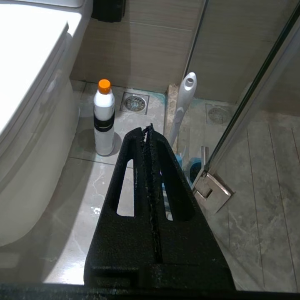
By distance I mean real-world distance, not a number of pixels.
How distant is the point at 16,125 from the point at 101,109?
32.5 centimetres

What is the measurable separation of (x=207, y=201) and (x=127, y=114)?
1.789 ft

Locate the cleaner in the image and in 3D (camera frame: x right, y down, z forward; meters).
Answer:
(103, 119), at (-0.129, -0.084, 0.734)

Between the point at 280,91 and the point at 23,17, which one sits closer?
the point at 280,91

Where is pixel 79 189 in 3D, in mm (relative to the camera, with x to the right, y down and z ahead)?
(-214, 120, 796)

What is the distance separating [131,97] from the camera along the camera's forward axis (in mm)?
1045

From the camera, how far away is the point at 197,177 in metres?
0.531

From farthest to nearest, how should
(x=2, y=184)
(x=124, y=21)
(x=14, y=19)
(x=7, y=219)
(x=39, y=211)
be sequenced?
(x=124, y=21) > (x=39, y=211) > (x=7, y=219) > (x=14, y=19) > (x=2, y=184)

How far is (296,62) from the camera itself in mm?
317

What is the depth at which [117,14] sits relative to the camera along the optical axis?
798mm

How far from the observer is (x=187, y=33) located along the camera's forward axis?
2.856ft

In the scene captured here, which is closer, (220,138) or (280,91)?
(280,91)

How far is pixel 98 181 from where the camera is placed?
822 mm

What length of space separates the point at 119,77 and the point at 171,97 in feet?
0.711

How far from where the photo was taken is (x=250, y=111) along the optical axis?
0.377 meters

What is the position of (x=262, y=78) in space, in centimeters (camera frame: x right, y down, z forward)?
(13.4, -8.6, 34.3)

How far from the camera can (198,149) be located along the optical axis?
0.590 meters

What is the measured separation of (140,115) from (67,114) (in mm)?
286
